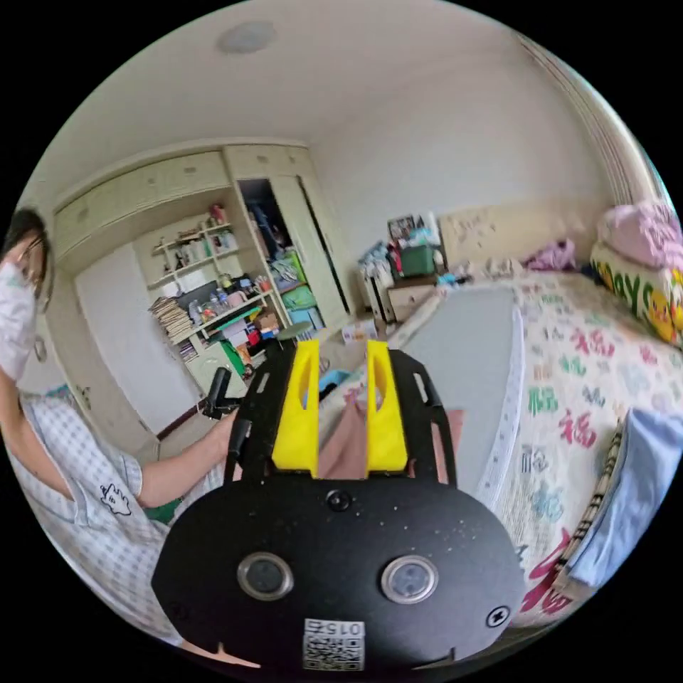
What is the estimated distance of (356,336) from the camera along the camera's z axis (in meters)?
2.161

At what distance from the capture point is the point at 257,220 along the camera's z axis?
1916 millimetres

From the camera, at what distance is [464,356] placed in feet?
2.022

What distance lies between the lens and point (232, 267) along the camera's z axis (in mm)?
2164

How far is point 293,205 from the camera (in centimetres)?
207.1

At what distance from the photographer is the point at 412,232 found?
1776 mm

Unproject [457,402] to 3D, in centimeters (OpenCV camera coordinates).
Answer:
(30.4, 14.8, 45.6)

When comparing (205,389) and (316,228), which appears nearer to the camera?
(205,389)

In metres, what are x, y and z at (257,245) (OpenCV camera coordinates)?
(-0.890, -1.073, 1.897)

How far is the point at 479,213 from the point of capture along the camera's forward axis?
137.2 centimetres

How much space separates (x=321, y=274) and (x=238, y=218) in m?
1.223

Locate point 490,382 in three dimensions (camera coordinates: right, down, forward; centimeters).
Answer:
(42.4, 10.5, 46.6)

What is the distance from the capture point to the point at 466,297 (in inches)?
43.48

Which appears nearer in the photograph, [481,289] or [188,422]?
[481,289]

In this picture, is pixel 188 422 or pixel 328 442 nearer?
pixel 328 442

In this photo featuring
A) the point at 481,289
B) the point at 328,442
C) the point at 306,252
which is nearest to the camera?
the point at 328,442

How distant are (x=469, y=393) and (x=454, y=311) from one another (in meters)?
0.645

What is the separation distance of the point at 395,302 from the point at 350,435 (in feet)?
5.560

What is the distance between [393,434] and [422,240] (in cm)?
208.6

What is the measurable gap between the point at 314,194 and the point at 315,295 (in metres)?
1.402

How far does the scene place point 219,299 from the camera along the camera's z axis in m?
1.789

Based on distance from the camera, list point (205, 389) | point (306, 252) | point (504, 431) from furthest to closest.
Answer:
point (306, 252) > point (205, 389) > point (504, 431)

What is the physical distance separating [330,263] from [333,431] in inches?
93.50
